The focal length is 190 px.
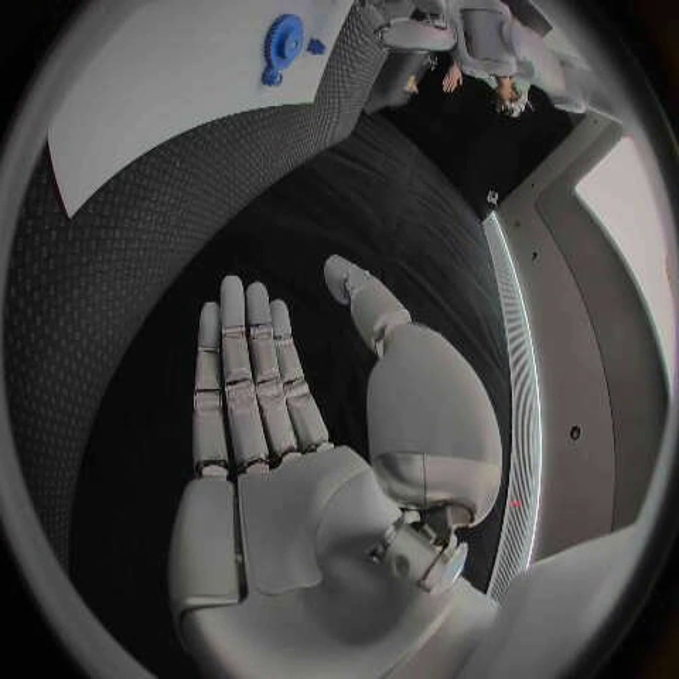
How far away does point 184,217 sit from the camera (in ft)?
0.560

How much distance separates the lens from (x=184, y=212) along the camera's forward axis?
0.548ft

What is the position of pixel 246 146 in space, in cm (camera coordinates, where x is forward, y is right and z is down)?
(19.7, -12.2, -21.4)

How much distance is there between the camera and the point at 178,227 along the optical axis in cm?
17.0

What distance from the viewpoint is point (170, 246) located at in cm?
17.2

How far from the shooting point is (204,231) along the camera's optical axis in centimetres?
22.1

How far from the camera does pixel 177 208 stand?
0.502 feet

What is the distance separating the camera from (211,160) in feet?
0.520

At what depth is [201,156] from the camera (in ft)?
0.464

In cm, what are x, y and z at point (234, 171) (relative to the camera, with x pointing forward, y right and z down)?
(20.7, -14.1, -18.9)

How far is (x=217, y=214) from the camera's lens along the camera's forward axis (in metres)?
0.228
